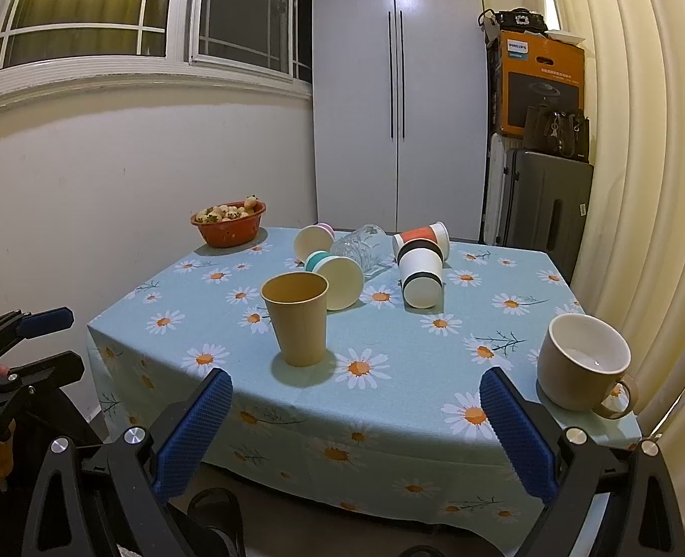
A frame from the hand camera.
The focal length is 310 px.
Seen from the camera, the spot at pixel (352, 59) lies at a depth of 1452 millimetres.
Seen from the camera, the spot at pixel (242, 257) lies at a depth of 621 millimetres.
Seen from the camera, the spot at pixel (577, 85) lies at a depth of 900 millimetres.
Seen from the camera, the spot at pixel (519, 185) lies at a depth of 1091 millimetres.
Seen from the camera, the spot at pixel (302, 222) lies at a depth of 1856 millimetres.
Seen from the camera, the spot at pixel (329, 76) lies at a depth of 1536 millimetres.
